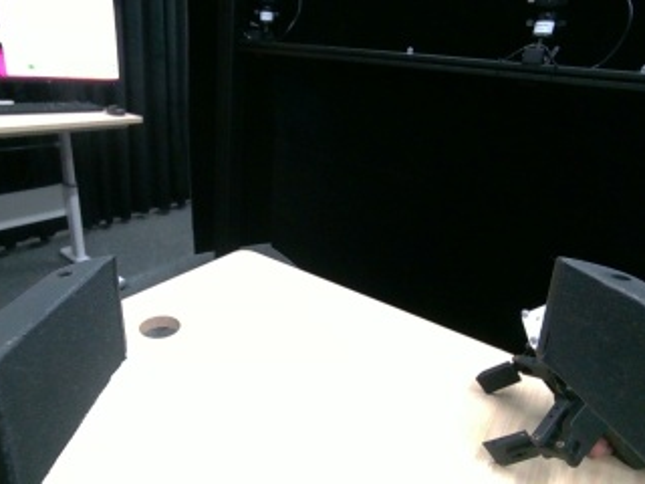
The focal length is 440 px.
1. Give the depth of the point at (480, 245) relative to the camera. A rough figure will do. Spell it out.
one hundred thirty-two centimetres
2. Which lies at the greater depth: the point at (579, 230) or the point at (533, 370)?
the point at (579, 230)
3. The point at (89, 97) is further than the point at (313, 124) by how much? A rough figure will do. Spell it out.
fifty-one centimetres
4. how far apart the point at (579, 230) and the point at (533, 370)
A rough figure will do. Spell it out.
eighty-three centimetres
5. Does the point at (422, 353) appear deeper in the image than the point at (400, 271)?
no
